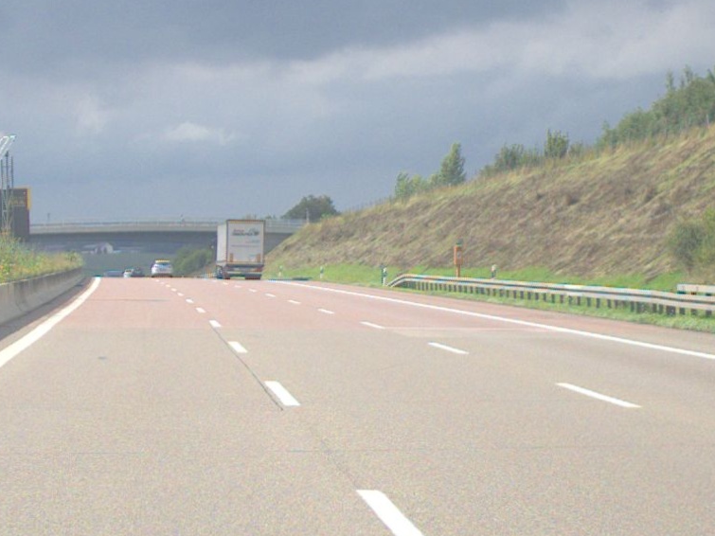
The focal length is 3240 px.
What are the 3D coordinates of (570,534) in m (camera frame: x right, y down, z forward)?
(1.18, 1.47, 18.03)

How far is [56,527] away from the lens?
1810 centimetres

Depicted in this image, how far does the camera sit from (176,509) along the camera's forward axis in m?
19.2

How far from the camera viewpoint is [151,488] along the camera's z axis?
21058 millimetres

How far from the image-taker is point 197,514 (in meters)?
19.0

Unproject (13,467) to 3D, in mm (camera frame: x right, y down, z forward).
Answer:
(-2439, 1405, 22967)

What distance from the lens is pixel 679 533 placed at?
1837 cm

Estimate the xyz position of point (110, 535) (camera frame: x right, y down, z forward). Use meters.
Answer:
(-1.34, 1.44, 17.50)

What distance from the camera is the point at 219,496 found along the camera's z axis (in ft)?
66.3

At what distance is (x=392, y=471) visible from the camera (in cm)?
2312

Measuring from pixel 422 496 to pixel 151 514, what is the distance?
2.17 m

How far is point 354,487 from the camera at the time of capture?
2138cm

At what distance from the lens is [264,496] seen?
20314 mm
